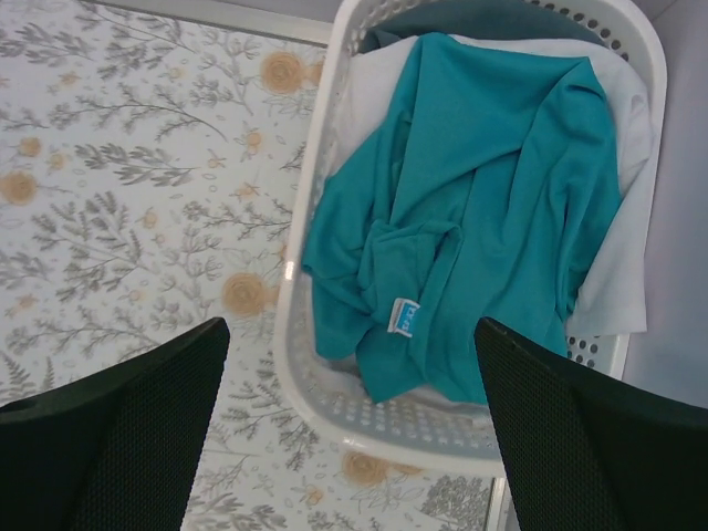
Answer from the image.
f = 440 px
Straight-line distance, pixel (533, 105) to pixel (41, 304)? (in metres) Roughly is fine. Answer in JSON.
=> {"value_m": 0.43}
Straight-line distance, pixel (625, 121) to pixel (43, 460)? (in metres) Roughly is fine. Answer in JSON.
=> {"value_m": 0.35}
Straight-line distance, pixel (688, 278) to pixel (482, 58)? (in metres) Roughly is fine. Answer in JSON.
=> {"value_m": 0.19}
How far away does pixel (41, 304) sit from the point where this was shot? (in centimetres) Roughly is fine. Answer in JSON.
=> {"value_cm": 38}
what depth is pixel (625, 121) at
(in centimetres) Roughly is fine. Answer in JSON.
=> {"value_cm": 29}
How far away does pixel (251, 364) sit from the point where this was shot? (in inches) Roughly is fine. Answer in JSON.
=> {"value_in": 15}
